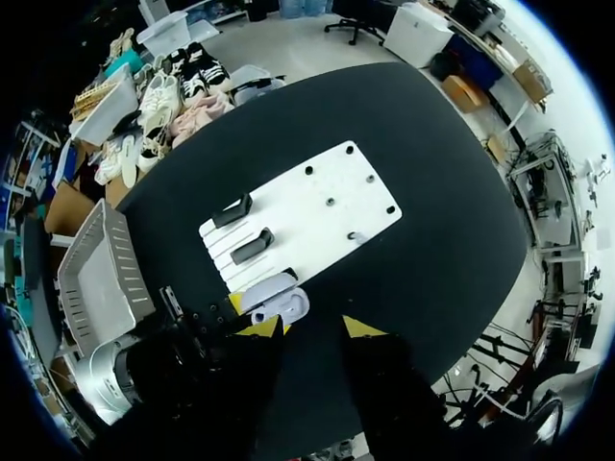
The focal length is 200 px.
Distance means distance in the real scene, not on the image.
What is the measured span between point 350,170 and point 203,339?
30.9 centimetres

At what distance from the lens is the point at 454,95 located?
123.9 cm

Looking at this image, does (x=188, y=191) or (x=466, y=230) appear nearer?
(x=188, y=191)

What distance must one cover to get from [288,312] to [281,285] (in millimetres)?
25

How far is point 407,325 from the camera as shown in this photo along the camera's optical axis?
0.306 m

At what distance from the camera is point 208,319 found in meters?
0.153

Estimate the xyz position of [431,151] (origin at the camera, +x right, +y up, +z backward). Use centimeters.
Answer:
(25.1, 18.8, -33.9)

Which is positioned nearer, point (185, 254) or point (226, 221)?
point (226, 221)

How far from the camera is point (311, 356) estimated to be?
0.292m

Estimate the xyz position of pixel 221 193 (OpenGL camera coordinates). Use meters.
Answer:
(-0.150, 0.079, -0.307)

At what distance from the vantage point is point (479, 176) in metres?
0.346

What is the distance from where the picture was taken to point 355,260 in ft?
1.014

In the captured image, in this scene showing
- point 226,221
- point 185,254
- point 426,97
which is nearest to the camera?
point 226,221

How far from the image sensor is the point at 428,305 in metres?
0.311

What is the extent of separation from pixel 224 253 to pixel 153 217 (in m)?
0.177

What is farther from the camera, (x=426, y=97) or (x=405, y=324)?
(x=426, y=97)

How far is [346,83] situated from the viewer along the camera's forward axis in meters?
0.343

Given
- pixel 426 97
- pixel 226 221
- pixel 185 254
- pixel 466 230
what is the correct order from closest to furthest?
pixel 226 221 < pixel 185 254 < pixel 466 230 < pixel 426 97

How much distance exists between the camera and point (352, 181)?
0.312 m

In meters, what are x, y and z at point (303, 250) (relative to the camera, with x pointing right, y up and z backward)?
(-0.013, -0.013, -0.298)

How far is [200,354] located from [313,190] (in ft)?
0.874

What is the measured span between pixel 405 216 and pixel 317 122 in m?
0.231

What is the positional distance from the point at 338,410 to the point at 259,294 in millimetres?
326
